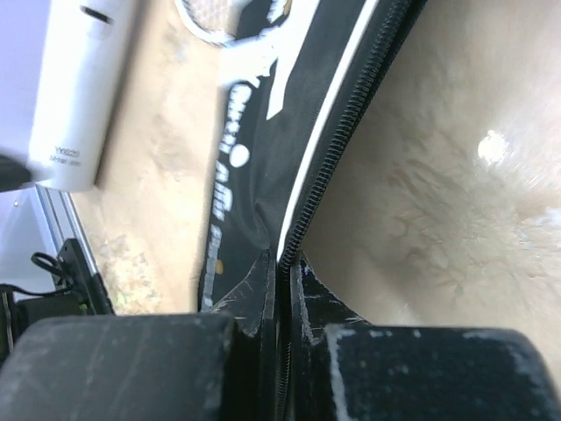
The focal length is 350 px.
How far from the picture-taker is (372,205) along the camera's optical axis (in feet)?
0.69

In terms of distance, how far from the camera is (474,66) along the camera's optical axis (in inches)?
7.14

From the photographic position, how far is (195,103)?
31.2 centimetres

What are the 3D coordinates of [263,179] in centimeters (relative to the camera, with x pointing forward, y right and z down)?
(16.3, -1.1, -1.7)

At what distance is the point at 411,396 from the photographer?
0.03 meters

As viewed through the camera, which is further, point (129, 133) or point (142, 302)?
point (129, 133)

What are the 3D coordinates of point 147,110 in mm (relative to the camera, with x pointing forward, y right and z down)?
(357, -146, -110)

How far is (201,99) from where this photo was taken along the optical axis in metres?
0.31

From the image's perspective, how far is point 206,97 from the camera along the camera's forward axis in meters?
0.30

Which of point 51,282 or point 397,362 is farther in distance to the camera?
point 51,282

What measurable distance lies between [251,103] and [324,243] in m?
0.10

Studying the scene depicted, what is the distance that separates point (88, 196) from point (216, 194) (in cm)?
30.0

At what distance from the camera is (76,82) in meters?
0.34

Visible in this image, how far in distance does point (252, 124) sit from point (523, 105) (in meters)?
0.14

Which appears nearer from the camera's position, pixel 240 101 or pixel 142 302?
pixel 240 101

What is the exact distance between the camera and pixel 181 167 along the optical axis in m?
0.32

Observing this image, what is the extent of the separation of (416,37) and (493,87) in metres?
0.06

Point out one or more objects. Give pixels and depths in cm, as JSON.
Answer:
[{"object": "tube", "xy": [79, 88], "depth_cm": 34.7}]
